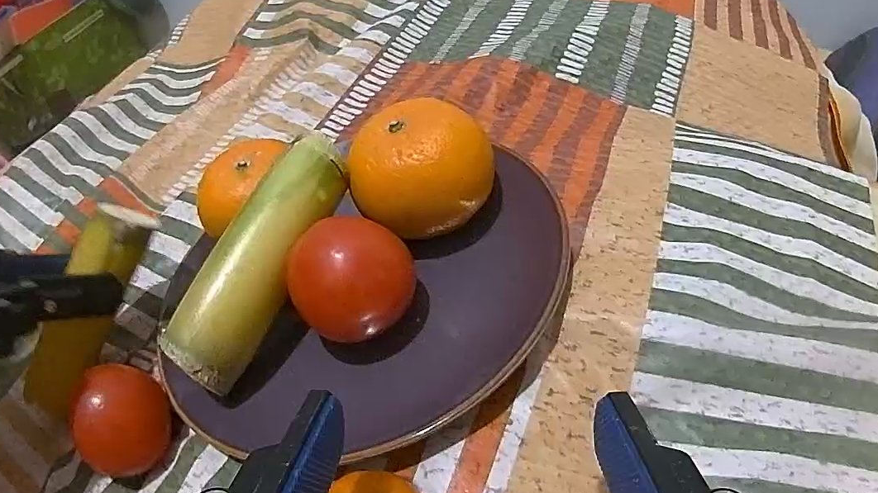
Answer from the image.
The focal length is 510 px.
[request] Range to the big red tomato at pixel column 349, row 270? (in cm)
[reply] 17.5
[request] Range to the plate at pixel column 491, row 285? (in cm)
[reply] 20.5
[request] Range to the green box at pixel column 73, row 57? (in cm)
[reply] 102.0
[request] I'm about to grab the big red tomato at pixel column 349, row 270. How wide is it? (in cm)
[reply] 4.8
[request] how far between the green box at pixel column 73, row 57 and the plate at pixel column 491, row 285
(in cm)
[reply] 151.2
